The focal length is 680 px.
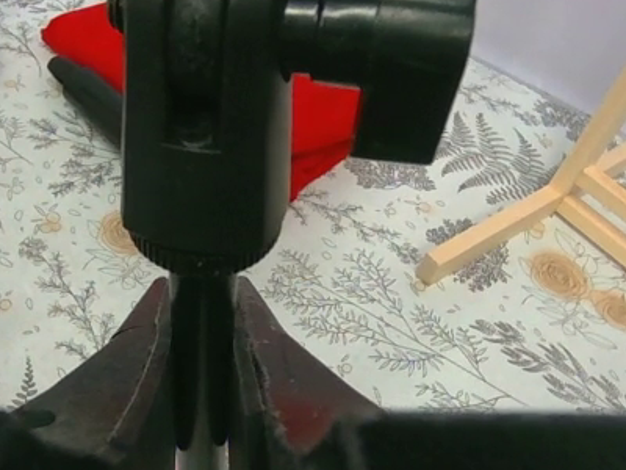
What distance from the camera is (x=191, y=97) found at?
0.08 metres

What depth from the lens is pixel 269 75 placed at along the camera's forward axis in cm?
8.1

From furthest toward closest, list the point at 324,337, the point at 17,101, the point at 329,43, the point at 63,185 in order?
the point at 17,101, the point at 63,185, the point at 324,337, the point at 329,43

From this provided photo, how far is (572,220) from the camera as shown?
51.2 centimetres

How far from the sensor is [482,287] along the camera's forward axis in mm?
464

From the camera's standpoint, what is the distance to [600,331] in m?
0.46

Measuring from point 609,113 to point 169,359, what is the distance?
412 mm

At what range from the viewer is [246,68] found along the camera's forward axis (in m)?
0.08

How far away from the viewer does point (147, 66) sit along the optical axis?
0.08 m

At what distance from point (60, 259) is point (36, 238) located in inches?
0.90

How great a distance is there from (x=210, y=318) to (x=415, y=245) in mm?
381

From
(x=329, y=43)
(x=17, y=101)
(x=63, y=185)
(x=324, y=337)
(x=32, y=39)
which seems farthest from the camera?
(x=32, y=39)

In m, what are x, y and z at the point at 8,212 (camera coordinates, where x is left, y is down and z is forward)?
(0.201, -0.015, 0.422)

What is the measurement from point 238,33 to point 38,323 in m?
0.34

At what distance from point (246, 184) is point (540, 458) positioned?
5.8 centimetres

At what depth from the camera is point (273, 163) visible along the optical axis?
0.09 metres

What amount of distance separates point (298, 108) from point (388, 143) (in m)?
0.42

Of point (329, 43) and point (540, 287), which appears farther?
point (540, 287)

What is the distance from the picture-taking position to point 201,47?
0.08 metres

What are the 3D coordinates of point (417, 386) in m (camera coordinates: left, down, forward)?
(-0.057, 0.086, 0.406)

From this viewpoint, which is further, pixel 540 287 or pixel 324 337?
pixel 540 287

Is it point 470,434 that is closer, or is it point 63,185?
point 470,434

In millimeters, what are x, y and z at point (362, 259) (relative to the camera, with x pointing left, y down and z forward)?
(-30, 16, 459)
